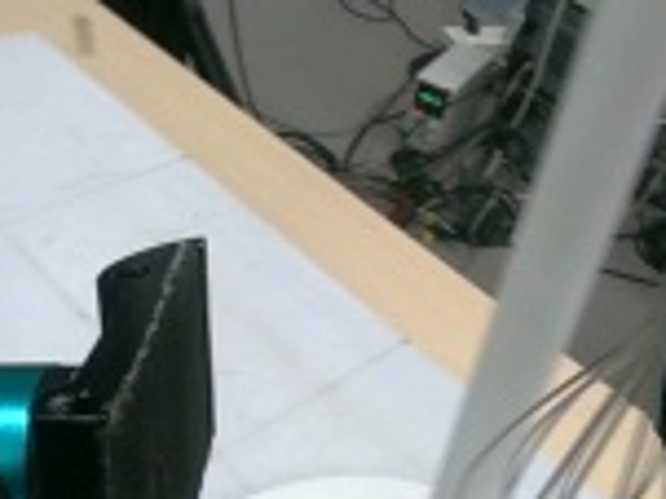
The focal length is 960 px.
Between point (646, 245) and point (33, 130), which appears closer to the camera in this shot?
point (33, 130)

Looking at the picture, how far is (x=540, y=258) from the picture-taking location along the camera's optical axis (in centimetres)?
20.7

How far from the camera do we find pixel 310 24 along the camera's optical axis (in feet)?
7.64

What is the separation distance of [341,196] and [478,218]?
3.978ft

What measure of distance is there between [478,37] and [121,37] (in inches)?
65.94

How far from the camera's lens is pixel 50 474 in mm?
71

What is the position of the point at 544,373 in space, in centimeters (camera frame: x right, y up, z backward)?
(5.0, -2.9, -22.6)

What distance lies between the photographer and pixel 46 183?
57.7 centimetres

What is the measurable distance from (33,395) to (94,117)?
588 mm

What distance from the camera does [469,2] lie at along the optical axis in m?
2.53

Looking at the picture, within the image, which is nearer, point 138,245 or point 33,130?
point 138,245

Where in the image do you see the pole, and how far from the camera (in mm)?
[597,192], 194 mm

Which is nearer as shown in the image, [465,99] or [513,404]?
[513,404]

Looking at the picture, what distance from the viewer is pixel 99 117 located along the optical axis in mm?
641

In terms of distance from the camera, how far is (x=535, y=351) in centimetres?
22.1

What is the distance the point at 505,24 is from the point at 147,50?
1.86 metres

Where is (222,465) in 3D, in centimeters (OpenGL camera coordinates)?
(-5.0, -9.8, -43.4)

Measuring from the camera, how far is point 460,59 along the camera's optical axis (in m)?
1.98
